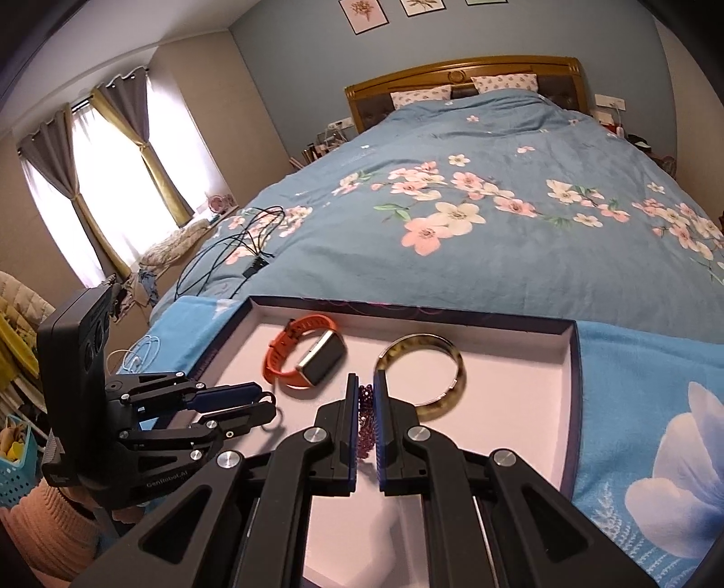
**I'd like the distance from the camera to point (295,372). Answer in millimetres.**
It's roughly 198mm from the lens.

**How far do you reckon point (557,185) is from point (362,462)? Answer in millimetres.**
roughly 705mm

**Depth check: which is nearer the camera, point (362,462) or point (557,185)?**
point (362,462)

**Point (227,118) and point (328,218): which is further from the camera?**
Point (227,118), I'd say.

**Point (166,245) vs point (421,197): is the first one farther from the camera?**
Yes

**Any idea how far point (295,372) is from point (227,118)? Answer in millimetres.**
approx 2708mm

